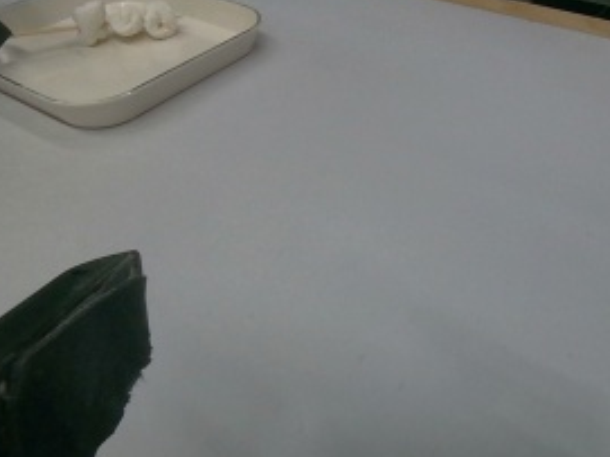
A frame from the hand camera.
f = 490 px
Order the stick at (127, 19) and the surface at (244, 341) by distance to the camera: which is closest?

surface at (244, 341)

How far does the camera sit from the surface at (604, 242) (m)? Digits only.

0.202

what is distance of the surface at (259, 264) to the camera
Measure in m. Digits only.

0.195

